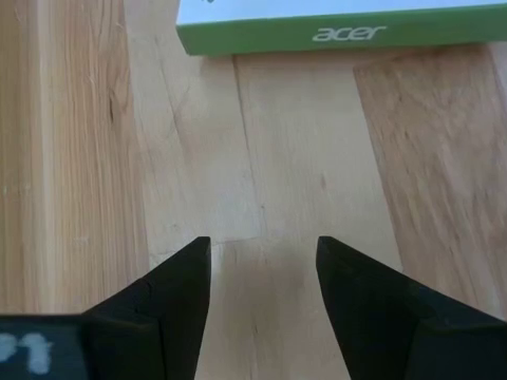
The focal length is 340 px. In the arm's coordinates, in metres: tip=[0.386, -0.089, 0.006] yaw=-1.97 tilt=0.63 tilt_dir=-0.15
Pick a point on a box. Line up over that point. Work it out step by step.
Box: pixel (225, 26)
Where the gripper would land: (270, 255)
Error right in the image: about -0.010 m
Error up in the image: about 0.074 m
Image right, in the arm's axes = (cos(yaw), sin(yaw)) = (cos(-1.97), sin(-1.97)) = (-0.389, -0.921)
Image up, in the arm's axes = (-sin(yaw), cos(yaw)) = (0.921, -0.389)
Move = error right * image right + error up * image up = -0.010 * (-0.389, -0.921) + 0.074 * (0.921, -0.389) = (0.072, -0.020) m
New position = tip + move = (0.386, -0.089) + (0.072, -0.020) = (0.458, -0.109) m
Distance to move = sqrt(0.072^2 + (-0.020)^2) = 0.075 m
Lined up to begin with (within 0.02 m)? 0.075 >= 0.02, so no
